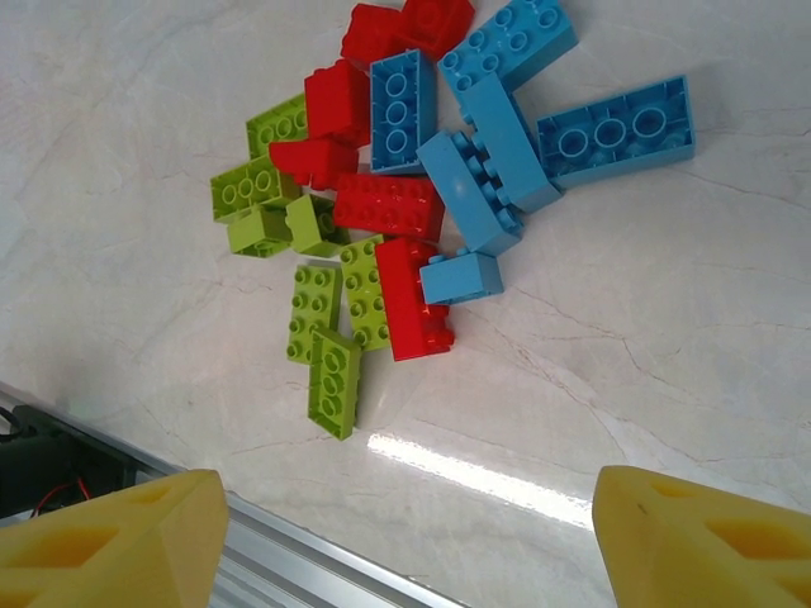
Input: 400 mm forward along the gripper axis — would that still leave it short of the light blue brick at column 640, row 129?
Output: Nope
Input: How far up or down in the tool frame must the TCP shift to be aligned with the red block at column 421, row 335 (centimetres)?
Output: Down 5.4 cm
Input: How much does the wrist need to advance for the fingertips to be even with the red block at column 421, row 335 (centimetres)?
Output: 15.5 cm
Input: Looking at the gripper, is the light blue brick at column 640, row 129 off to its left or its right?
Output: Right
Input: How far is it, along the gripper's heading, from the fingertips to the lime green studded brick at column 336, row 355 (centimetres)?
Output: 17.6 cm
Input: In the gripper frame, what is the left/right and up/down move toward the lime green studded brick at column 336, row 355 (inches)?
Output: Left 1.5 in, down 3.1 in
